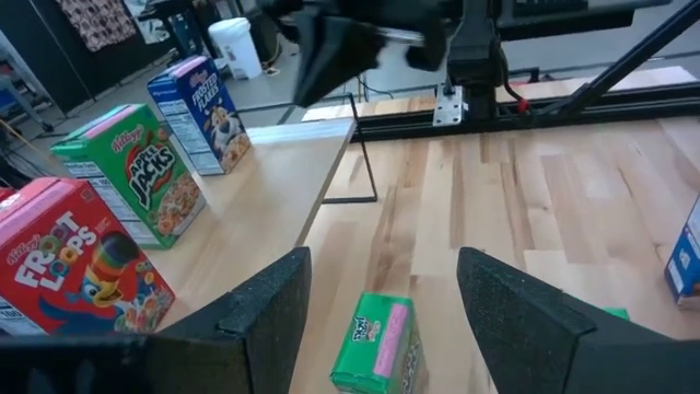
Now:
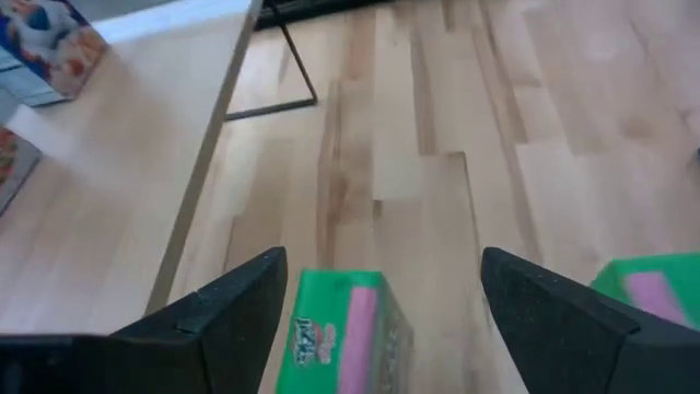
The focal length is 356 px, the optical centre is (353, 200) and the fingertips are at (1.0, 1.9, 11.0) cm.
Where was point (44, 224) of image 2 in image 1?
[206, 245]
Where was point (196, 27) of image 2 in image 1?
[312, 141]
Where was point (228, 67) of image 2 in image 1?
[332, 165]
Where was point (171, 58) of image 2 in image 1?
[293, 158]
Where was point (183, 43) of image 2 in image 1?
[302, 150]
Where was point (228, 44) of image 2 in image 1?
[332, 150]
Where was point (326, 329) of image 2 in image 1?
[374, 324]
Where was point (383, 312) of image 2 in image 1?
[410, 326]
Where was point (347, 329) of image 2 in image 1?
[387, 325]
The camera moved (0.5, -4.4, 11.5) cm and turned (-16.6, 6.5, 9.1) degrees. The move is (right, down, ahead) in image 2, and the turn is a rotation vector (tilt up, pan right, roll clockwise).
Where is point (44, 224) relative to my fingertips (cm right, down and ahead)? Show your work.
In image 1: (206, 245)
Lens distortion: small
Without the rotation = (206, 245) rotated by (16.6, -6.5, -9.1) degrees = (158, 168)
Parallax in x = 158 − 44 = 114 px
Pixels from centre = 158 − 353 = -195 px
Depth = (focal length × move right − pixels from centre × move ahead) / parallax = (356 × 0.5 − (-195) × 11.5) / 114 = (178 − (-2242.5)) / 114 = 2420.5 / 114 = 21.2 cm
Right of the camera ≈ -18.7 cm
Down from the camera ≈ 1.5 cm
Offset = (right, down, depth) − fingertips = (-18.7, 1.5, 21.2) − (1.0, 1.9, 11.0) = (-19.7, -0.4, 10.2) cm
Between the fingers? no
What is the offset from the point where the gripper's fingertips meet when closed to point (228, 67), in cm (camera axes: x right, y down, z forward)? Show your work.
In image 1: (332, 165)
Lens distortion: small
Without the rotation = (332, 165) rotated by (16.6, -6.5, -9.1) degrees = (273, 61)
Parallax in x = 273 − 228 = 45 px
Pixels from centre = 273 − 353 = -80 px
Depth = (focal length × move right − pixels from centre × move ahead) / parallax = (356 × 0.5 − (-80) × 11.5) / 45 = (178 − (-920)) / 45 = 1098 / 45 = 24.4 cm
Right of the camera ≈ -8.7 cm
Down from the camera ≈ -9.2 cm
Offset = (right, down, depth) − fingertips = (-8.7, -9.2, 24.4) − (1.0, 1.9, 11.0) = (-9.7, -11.1, 13.4) cm
Between the fingers? no
